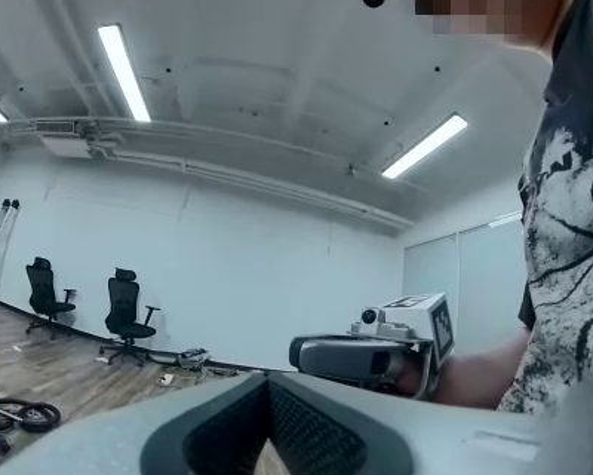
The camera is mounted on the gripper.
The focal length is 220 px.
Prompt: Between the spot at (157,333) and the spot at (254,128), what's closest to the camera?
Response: spot at (157,333)

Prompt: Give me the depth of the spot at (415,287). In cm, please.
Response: 347

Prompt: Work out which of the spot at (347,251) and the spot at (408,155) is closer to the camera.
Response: spot at (408,155)

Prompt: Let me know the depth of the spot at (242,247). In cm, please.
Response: 333

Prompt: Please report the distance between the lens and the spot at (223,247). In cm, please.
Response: 324

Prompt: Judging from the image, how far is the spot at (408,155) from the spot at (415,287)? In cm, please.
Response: 210

